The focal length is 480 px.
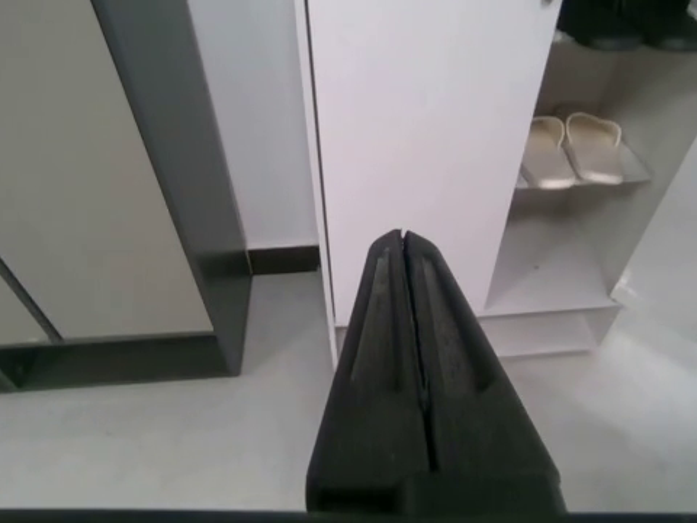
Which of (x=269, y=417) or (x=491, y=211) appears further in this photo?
(x=269, y=417)

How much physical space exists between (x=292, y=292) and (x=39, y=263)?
1.655 feet

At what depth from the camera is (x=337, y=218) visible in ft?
2.102

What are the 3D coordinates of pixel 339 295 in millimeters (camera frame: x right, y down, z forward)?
(-15, 54, 756)

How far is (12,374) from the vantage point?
907mm

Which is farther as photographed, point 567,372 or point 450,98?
point 567,372

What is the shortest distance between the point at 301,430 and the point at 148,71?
0.615 metres

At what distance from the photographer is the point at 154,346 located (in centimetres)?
92.6

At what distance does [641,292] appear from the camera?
78.1cm

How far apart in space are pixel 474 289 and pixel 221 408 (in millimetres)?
507

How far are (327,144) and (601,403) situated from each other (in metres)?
0.698

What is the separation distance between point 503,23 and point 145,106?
0.387m

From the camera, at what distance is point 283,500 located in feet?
2.538

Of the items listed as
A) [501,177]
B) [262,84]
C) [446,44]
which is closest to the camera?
[446,44]

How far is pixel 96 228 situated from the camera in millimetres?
637

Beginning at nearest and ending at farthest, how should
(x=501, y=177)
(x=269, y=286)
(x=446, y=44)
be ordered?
(x=446, y=44), (x=501, y=177), (x=269, y=286)

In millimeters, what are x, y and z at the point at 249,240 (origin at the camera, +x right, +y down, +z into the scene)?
(-217, -46, 1065)

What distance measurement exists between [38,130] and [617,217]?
0.851 metres

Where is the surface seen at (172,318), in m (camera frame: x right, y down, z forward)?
(-0.282, 0.092, 0.778)

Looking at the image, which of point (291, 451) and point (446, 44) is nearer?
point (446, 44)

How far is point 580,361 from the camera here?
0.923 metres

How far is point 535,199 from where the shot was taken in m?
1.009

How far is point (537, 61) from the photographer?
509mm
